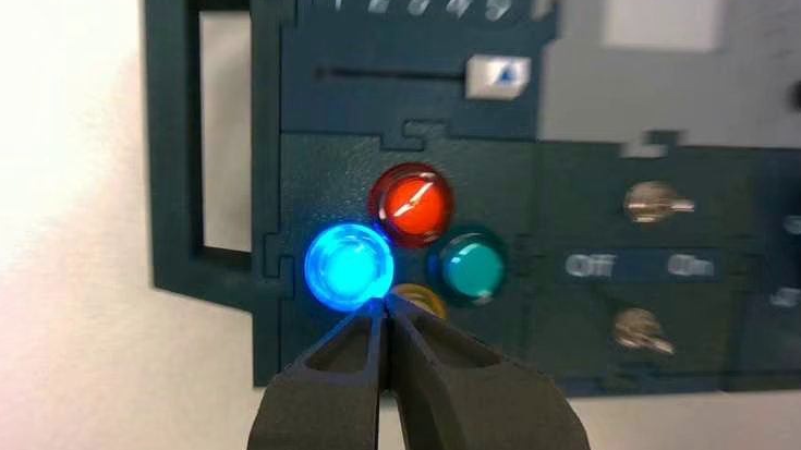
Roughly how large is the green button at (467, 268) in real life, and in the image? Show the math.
True span ~ 2.3 cm
Edges: (444, 268), (504, 268)
Span in pixels = 504 - 444 = 60 px
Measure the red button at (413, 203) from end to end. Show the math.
True span ~ 3.0 cm
Edges: (389, 171), (437, 236)
Span in pixels = sqrt((437 - 389)**2 + (236 - 171)**2) = 81 px
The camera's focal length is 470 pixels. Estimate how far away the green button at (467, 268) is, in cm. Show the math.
Depth = focal length * true span / span in pixels = 470 * 2.3 / 60 = 18.0 cm
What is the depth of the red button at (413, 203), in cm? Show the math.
Depth = focal length * true span / span in pixels = 470 * 3.0 / 81 = 17.4 cm
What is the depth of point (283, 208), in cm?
17.4
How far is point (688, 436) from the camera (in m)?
0.31
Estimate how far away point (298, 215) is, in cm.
17.5
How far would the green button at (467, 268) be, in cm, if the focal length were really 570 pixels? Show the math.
Depth = focal length * true span / span in pixels = 570 * 2.3 / 60 = 21.9 cm
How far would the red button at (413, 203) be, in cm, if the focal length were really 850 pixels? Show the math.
Depth = focal length * true span / span in pixels = 850 * 3.0 / 81 = 31.5 cm
